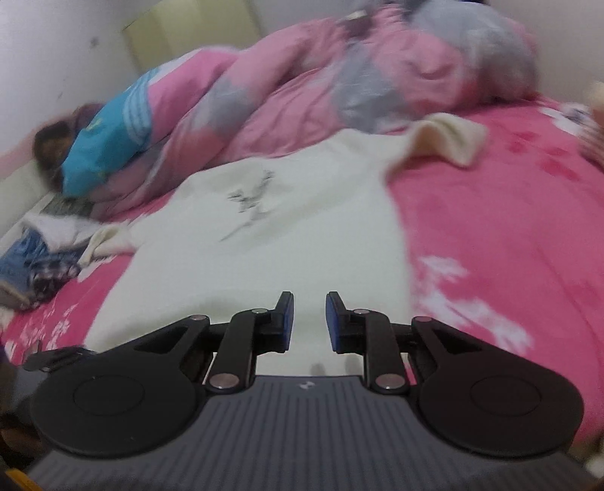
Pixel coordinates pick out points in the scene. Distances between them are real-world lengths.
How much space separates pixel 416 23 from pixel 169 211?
737 mm

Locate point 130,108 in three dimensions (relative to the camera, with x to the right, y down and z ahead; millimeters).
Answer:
(-454, -331, 563)

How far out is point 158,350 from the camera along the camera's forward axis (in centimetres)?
6.9

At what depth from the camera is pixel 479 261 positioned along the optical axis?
0.208 meters

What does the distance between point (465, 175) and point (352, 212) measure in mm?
171

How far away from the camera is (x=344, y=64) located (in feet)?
1.927

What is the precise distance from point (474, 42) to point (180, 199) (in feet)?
2.389

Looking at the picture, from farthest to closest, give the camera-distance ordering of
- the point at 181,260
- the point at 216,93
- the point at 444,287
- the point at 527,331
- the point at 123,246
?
the point at 216,93 > the point at 123,246 > the point at 181,260 > the point at 444,287 > the point at 527,331

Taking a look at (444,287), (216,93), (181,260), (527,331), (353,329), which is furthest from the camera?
(216,93)

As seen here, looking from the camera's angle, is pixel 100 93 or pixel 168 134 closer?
pixel 168 134

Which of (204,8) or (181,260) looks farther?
(204,8)

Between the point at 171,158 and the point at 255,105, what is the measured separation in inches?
9.92

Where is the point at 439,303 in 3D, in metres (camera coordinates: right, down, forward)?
(0.100, 0.050, 0.189)

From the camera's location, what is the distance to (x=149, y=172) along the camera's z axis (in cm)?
64.6

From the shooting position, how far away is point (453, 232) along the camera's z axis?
0.246 metres

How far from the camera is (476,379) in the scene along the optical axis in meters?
0.051

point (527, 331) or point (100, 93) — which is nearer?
point (527, 331)

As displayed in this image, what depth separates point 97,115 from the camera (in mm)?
604

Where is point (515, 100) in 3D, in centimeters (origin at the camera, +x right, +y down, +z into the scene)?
(49.2, -32.0, 46.0)

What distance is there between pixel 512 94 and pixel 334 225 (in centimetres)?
54.7

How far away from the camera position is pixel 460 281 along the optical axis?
0.199 metres

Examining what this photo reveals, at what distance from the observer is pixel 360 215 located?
0.993 ft

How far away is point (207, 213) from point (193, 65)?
48.1 cm
